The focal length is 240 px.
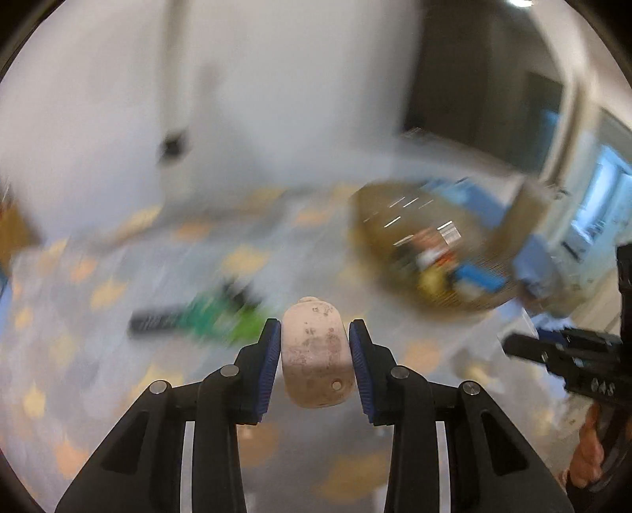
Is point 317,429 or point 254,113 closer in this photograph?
point 317,429

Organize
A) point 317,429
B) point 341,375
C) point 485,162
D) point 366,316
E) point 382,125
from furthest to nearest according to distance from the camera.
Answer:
point 485,162, point 382,125, point 366,316, point 317,429, point 341,375

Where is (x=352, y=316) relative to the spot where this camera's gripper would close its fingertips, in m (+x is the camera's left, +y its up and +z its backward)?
(-0.043, -0.023, -0.128)

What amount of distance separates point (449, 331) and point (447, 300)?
0.053 meters

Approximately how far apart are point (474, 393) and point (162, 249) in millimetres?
326

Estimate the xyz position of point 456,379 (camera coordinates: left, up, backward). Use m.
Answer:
(-0.155, -0.126, -0.208)

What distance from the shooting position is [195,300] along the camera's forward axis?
0.236 metres

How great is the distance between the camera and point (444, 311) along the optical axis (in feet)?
0.907

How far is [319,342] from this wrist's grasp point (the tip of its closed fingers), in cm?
2.0

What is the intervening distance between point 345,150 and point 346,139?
0.025m

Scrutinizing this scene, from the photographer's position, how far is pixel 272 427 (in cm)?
16.3

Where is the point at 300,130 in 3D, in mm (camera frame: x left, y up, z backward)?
(22, 229, -374)

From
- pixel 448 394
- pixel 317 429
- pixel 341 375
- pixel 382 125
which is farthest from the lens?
pixel 382 125

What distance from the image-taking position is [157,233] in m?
0.280

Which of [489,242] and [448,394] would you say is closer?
[448,394]

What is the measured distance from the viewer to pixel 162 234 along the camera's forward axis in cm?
28.1

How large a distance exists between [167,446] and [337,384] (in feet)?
0.253

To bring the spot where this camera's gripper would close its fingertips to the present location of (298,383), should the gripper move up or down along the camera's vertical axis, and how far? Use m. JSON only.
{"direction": "down", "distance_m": 0.021}

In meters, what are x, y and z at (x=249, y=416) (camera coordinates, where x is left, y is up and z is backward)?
(0.020, -0.049, -0.065)

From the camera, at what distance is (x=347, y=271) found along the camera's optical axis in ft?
1.016

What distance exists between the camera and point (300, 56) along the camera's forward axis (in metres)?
0.278

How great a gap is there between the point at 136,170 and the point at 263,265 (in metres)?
0.268

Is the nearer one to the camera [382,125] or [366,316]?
[366,316]

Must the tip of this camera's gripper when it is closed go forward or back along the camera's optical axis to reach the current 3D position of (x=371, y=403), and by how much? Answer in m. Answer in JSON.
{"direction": "back", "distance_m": 0.061}

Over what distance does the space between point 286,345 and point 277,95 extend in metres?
0.369

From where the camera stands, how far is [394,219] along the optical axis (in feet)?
1.169

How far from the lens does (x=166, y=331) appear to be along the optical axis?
20.5 centimetres
